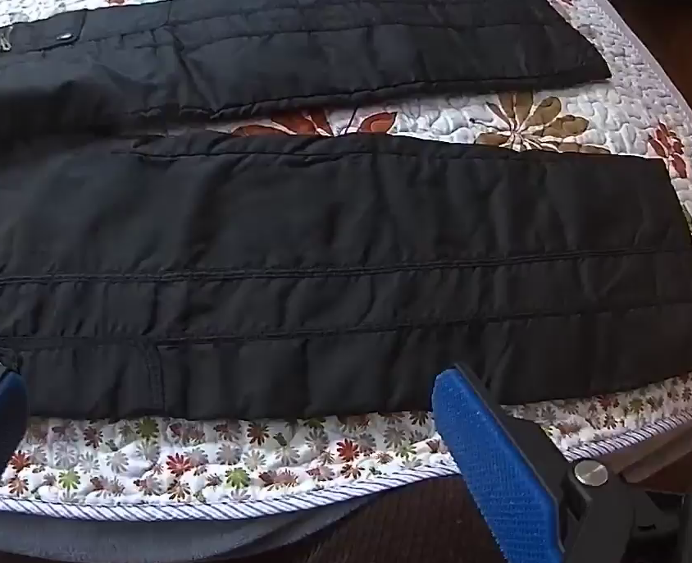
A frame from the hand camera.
Guess how far point 111,221 is from the lens. Reply in plain English. Estimated at 12.4 inches.
Which is the far one, point 227,535 or point 434,313? Reply in plain English. The more distant is point 434,313.
Where along the depth axis is point 644,248, counting from the camera? Reply in plain English. Approximately 14.7 inches.
Find the distance between point 155,232 and the camera. Reply in plain English. It's 12.5 inches away.
Estimate the camera's range to point 309,48. Reply in plain English. Somewhere near 16.8 inches.
Need depth of point 610,132 from the camera. Reply in plain English. Its depth is about 17.8 inches.
